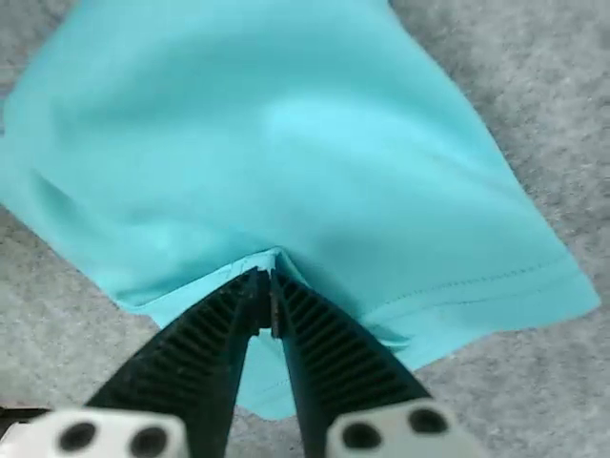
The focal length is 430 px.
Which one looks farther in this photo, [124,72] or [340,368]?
[124,72]

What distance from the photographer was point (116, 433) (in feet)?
0.24

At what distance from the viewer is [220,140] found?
13.2cm

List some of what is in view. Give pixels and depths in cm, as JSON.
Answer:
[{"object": "teal shirt", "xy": [315, 143], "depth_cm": 13.0}]

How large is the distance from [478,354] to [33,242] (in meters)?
0.21

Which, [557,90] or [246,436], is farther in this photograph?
[246,436]

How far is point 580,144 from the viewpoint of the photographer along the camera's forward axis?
5.90 inches

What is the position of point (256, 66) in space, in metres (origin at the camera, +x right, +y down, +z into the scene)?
(-0.012, -0.045, 0.124)

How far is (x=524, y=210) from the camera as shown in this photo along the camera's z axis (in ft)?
0.45

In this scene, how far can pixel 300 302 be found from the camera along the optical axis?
0.12 meters

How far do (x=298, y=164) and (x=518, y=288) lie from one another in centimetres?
8.7

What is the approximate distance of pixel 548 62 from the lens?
0.14 meters

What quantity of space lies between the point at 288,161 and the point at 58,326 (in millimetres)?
161

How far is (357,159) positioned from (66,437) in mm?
99

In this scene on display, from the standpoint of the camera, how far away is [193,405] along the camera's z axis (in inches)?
3.24

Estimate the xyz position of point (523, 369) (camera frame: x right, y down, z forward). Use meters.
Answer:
(0.107, 0.070, 0.207)

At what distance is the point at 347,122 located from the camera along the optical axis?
0.419 ft

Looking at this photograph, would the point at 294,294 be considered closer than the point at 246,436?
Yes
